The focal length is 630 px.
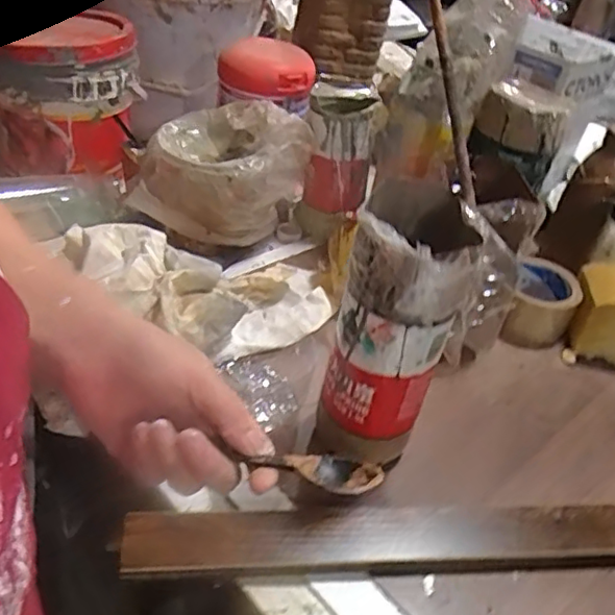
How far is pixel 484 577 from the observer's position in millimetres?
491

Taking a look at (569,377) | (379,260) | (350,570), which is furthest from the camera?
(569,377)

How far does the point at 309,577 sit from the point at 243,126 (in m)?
0.53

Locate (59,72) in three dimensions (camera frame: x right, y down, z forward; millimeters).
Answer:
(-291, -276, 743)

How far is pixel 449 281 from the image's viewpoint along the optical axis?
0.43m

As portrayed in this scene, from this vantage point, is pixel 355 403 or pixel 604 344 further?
pixel 604 344

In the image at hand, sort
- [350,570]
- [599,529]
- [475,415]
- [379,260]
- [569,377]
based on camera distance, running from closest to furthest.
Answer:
[379,260] → [350,570] → [599,529] → [475,415] → [569,377]

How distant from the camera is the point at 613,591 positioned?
19.52 inches

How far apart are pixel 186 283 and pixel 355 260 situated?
24.8 cm

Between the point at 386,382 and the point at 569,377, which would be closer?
the point at 386,382

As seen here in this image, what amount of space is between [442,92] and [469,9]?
0.09 m

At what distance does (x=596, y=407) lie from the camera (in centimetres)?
65.7

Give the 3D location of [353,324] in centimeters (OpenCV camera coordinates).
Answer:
(3.5, 1.3, 47.5)

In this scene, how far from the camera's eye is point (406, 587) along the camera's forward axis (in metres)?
0.47

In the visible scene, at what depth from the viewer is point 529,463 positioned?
58.1 centimetres

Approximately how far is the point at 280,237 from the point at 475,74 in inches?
12.41

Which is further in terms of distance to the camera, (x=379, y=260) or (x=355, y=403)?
(x=355, y=403)

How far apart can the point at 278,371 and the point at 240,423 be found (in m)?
0.26

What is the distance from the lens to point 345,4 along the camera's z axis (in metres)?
0.92

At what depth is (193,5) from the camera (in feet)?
2.90

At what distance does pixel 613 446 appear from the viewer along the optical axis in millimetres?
615

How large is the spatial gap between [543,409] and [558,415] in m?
0.01

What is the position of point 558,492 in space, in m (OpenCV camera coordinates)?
(0.218, 0.161, 0.550)
